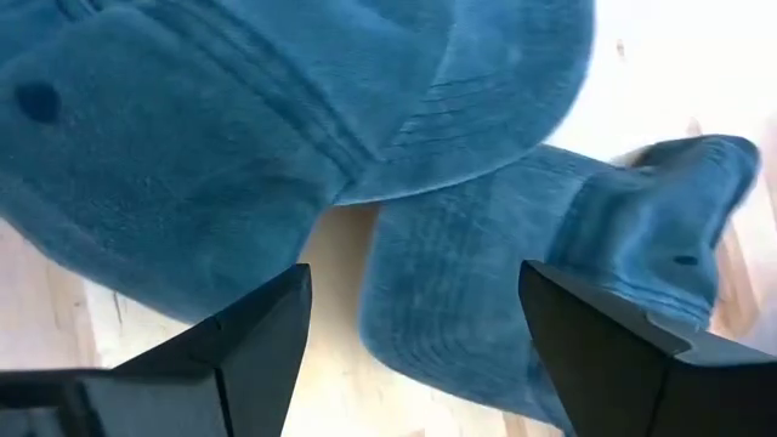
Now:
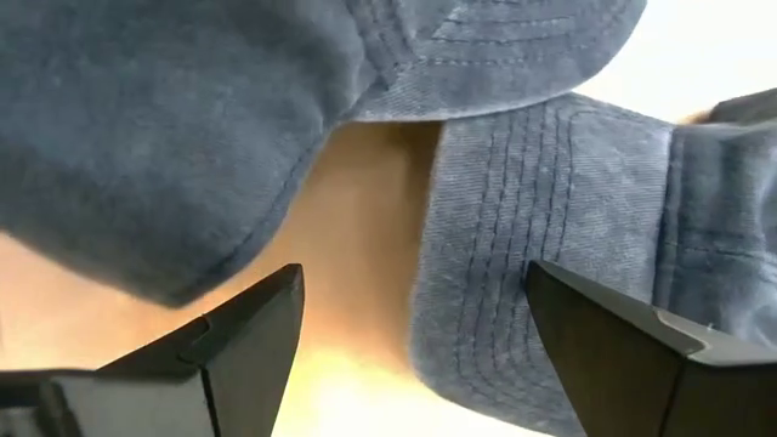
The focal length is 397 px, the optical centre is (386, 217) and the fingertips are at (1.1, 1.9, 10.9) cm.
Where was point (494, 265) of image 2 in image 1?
[417, 282]
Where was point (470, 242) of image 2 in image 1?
[400, 265]
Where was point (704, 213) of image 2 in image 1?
[578, 251]
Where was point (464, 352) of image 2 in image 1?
[399, 337]
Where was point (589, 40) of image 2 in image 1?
[525, 124]
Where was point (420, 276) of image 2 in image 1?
[365, 285]
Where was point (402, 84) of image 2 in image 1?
[368, 179]
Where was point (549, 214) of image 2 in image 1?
[461, 248]
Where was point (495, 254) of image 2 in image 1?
[418, 274]
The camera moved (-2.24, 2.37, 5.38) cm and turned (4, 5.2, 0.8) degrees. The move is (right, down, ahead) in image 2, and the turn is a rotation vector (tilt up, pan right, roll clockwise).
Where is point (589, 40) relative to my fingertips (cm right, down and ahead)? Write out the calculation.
In image 1: (525, 124)
Lens distortion: small
With the camera's turn undone = (525, 124) rotated by (-4, -5.2, -0.8) degrees = (483, 153)
Parallax in y = 153 − 40 = 113 px
Pixels from centre = 153 − 217 = -64 px
Depth = (focal length × move down − pixels from centre × move ahead) / parallax = (397 × 2.37 − (-64) × 5.38) / 113 = (940.89 − (-344.32)) / 113 = 1285.21 / 113 = 11.4 cm
Right of the camera = (x − centre x) × depth / focal length = (589 − 386) × 11.4 / 397 = 5.8 cm
Down from the camera = (y − centre y) × depth / focal length = (40 − 217) × 11.4 / 397 = -5.1 cm
Offset = (right, down, depth) − fingertips = (5.8, -5.1, 11.4) − (1.1, 1.9, 10.9) = (4.7, -7.0, 0.5) cm
Is that point where the fingertips would close? no
